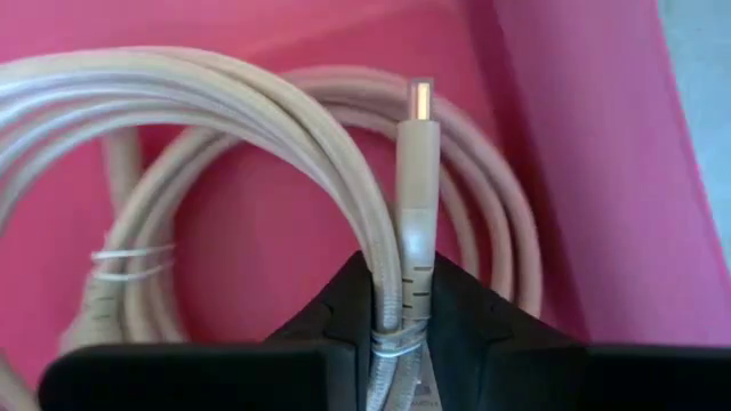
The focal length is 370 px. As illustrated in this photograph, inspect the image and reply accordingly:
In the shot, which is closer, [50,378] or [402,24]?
[50,378]

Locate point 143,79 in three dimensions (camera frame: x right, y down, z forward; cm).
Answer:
(-5.2, -2.9, 8.7)

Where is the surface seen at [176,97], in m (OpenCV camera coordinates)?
(-0.046, -0.026, 0.090)

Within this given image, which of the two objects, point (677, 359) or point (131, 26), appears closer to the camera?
point (677, 359)

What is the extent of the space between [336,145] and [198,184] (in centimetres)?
7.1

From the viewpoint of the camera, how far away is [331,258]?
13.4 centimetres

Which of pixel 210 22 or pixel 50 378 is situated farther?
pixel 210 22

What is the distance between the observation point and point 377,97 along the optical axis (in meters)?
0.114

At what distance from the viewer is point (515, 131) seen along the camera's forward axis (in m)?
0.119

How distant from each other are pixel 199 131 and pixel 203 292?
59mm

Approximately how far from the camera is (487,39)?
11.9 centimetres

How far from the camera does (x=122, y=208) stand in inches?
4.78

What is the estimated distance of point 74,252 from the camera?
0.138m

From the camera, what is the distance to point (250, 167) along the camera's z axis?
0.133m

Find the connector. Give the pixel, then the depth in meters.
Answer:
(417, 148), 0.087 meters

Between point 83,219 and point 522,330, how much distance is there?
0.151 metres

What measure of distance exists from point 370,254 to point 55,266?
5.11 inches

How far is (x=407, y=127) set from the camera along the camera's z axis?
0.287ft
